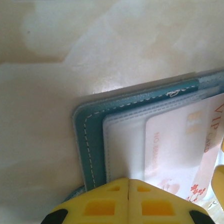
Teleop question: on the wrist feed, do I drive up or down to aim at the pale pink credit card at [179, 145]?
=> up
How far ahead, along the approach direction, is the pale pink credit card at [179, 145] from the gripper fingers? Use cm.
=> about 1.3 cm
Does reaching the pale pink credit card at [179, 145] mean moving the hand left or right?
=> right
